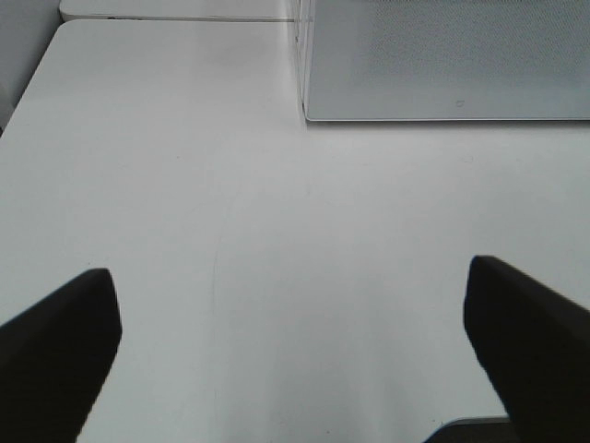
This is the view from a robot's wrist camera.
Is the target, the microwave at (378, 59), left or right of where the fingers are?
To grasp the microwave at (378, 59), the jaws have to slide right.
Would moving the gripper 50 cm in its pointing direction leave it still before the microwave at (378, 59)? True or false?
False
